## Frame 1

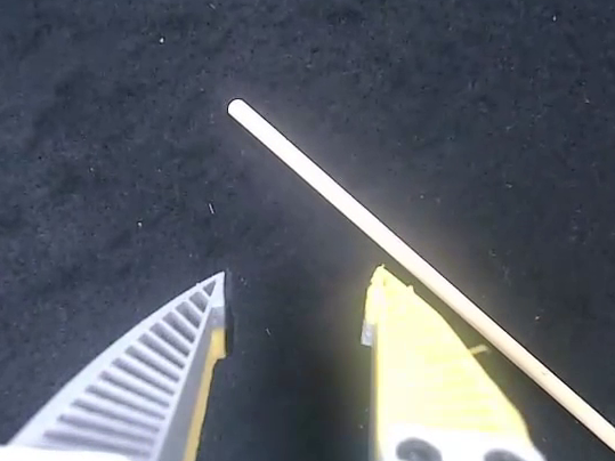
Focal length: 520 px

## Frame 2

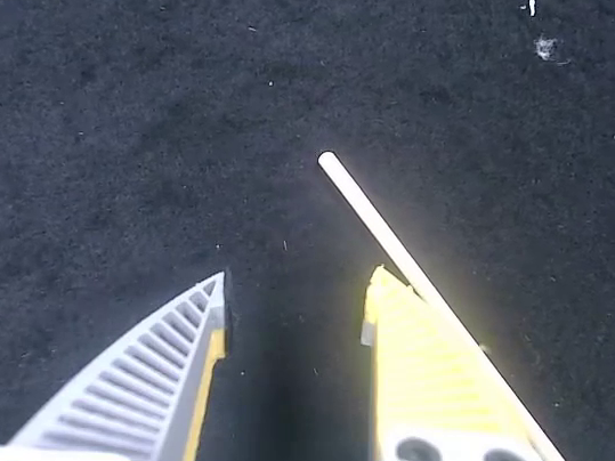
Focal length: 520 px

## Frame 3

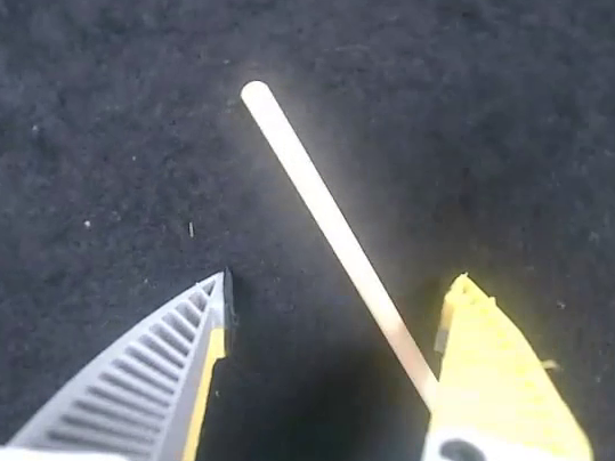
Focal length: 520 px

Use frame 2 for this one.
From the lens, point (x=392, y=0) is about 18 cm away.
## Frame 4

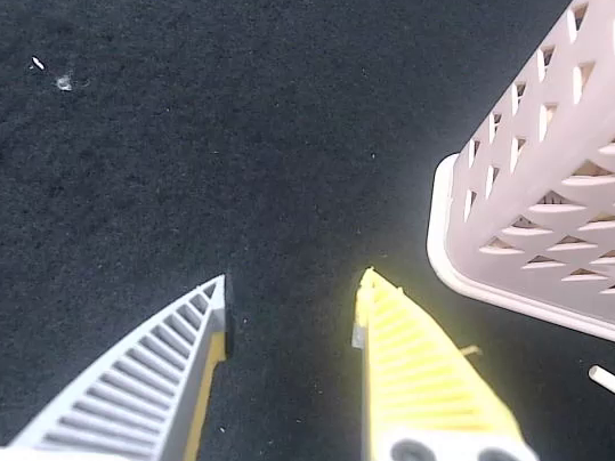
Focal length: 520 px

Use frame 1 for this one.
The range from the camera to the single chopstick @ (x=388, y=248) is 16 cm.
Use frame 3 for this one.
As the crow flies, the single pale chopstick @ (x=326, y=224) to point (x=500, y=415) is 5 cm.
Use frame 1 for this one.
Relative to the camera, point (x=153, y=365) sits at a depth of 9 cm.
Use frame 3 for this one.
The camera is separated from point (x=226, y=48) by 10 cm.
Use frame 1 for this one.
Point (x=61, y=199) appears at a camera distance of 15 cm.
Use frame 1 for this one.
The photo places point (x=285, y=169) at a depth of 16 cm.
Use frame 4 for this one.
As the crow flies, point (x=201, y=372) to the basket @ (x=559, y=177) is 11 cm.
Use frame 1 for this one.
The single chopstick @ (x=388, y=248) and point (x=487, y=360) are 5 cm apart.
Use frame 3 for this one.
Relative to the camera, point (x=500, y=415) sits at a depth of 8 cm.
